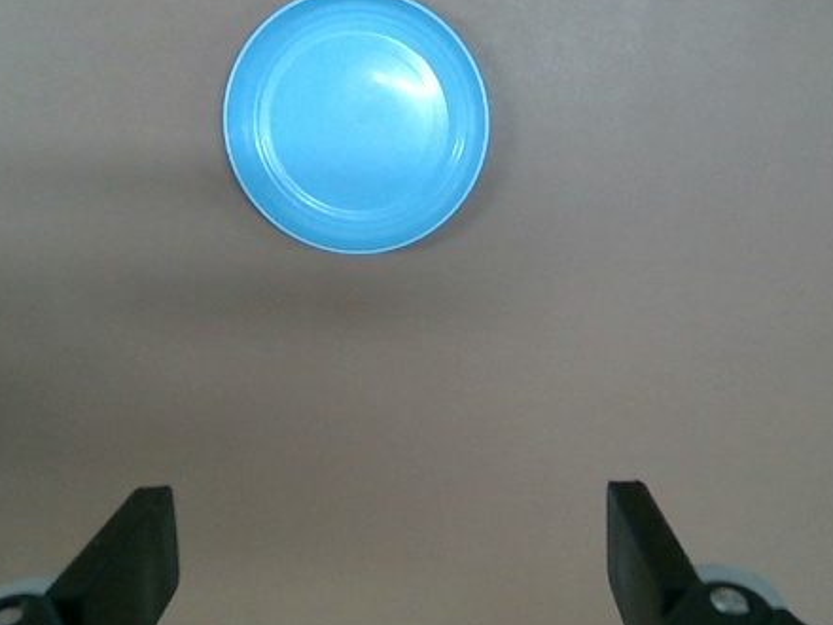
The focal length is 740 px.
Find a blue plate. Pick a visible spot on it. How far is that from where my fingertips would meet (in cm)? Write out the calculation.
Where the fingertips would meet: pixel (393, 493), depth: about 16.4 cm
Blue plate: pixel (354, 110), depth: about 56.1 cm
Forward = object depth - fingertip depth = 56.1 - 16.4 = 39.7 cm
Right of the fingertips: about -5.6 cm
Down from the fingertips: about -14.8 cm
Total distance = sqrt(forward^2 + right^2 + down^2) = sqrt(39.7^2 + (-5.6)^2 + (-14.8)^2) = 42.7 cm
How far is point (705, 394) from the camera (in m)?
0.602
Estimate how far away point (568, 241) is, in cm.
58.2
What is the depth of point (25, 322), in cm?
59.2
